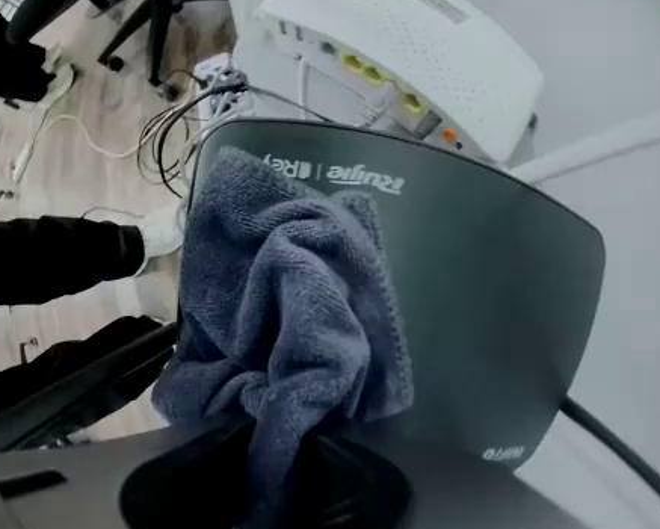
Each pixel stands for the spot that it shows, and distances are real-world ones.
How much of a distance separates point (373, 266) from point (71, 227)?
520 millimetres

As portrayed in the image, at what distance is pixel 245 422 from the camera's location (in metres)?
0.069

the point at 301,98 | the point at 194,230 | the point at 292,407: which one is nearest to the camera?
the point at 292,407

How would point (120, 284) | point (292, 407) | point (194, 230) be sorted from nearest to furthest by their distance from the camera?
1. point (292, 407)
2. point (194, 230)
3. point (120, 284)

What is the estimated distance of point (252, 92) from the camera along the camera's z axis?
5.52 inches

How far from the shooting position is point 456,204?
3.99 inches

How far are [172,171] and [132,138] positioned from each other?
0.246 metres

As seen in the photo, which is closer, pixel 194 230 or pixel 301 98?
pixel 194 230

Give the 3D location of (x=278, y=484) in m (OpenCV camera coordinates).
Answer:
(-0.015, 0.085, 0.064)

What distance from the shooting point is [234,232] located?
93 mm

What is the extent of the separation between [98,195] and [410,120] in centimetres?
93.2

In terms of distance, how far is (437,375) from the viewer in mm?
100

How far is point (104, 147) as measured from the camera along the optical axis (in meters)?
0.526

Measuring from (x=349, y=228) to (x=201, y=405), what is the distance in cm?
10.3

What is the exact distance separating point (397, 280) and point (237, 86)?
20.3cm

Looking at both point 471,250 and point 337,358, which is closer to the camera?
point 337,358

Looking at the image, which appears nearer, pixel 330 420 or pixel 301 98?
pixel 330 420

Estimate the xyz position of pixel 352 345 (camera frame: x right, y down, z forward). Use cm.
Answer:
(0.9, 2.9, 8.1)

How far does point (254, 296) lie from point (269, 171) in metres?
0.057

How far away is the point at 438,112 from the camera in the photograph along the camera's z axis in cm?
11.9

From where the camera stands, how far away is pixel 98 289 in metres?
0.518

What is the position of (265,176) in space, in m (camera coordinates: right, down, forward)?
(-0.027, -0.040, 0.097)

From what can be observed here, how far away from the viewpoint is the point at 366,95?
0.445 ft
